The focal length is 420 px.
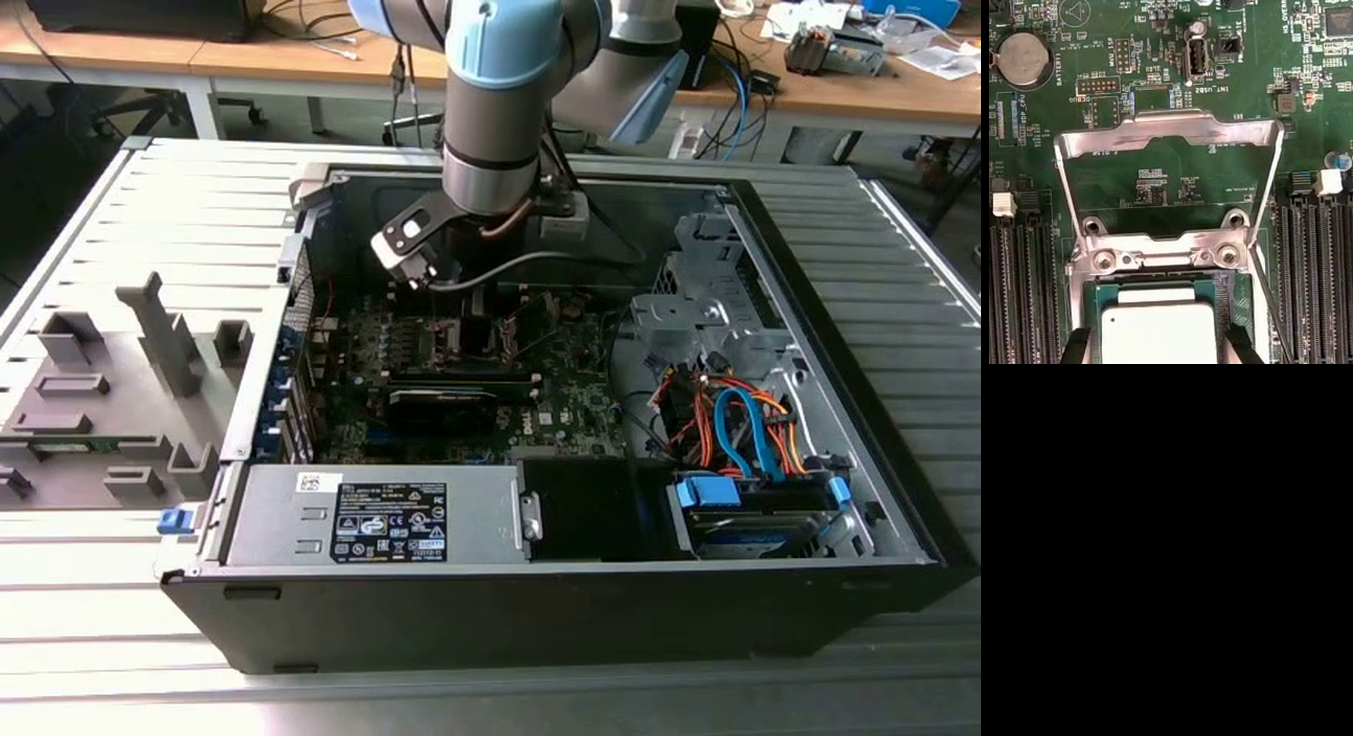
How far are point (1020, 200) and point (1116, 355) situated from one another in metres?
0.067

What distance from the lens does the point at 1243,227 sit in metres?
0.160

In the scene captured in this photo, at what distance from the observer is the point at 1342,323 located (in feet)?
0.545

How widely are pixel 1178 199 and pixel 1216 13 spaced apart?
7.4 cm

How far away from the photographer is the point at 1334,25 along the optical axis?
16.4cm

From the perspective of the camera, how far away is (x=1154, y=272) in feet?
0.525

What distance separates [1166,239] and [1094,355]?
0.173ft

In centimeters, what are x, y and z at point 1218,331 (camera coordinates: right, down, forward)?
(1.7, 5.6, 15.9)

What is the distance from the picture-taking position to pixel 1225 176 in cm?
16.4

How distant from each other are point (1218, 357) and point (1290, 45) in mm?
122

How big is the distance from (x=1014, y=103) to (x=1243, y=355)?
0.395 feet

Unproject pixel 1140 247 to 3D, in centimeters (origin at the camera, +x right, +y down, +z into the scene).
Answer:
(-1.2, 2.4, 15.3)

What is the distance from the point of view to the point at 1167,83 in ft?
0.528

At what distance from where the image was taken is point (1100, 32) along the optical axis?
158mm

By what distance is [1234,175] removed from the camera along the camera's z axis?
0.164 meters

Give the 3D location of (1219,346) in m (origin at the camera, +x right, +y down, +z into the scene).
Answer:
(0.018, 0.062, 0.160)

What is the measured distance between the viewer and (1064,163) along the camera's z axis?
0.530 feet

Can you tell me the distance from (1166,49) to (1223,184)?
2.24 inches

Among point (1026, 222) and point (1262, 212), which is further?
point (1262, 212)
